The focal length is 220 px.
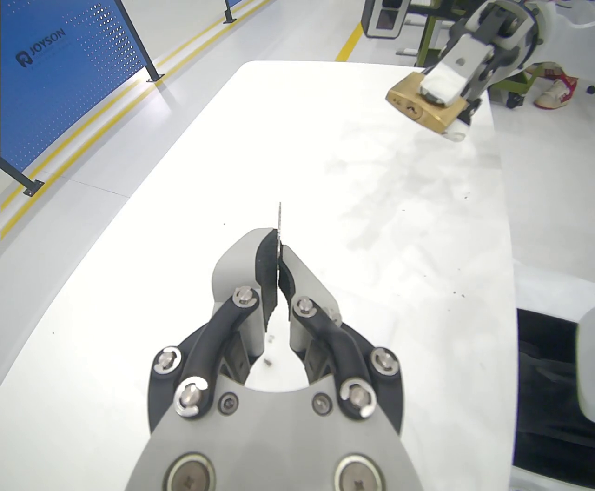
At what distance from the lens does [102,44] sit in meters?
1.480

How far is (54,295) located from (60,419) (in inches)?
47.20

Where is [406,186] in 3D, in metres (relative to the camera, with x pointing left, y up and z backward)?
(-0.190, 0.093, -0.332)

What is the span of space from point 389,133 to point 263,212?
10.75 inches

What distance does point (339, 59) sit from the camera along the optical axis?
1.815 metres

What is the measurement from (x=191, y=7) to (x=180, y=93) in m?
1.143

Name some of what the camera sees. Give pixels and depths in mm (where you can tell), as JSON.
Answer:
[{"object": "thin silver key", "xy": [279, 219]}, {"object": "padlock", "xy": [426, 111], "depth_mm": 133}]

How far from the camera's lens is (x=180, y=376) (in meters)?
0.070

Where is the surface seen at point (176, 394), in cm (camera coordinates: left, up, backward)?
(2.8, -4.0, -5.8)

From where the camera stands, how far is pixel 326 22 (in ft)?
7.354

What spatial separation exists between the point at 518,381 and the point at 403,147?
0.352 meters

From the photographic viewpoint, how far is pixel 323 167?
0.371 meters

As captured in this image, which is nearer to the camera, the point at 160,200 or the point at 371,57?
the point at 160,200

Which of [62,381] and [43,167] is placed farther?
[43,167]

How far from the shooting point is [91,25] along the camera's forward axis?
136.5 cm

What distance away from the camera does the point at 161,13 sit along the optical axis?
1.782m

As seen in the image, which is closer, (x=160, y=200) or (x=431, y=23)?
(x=160, y=200)

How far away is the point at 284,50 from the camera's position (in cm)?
199.0
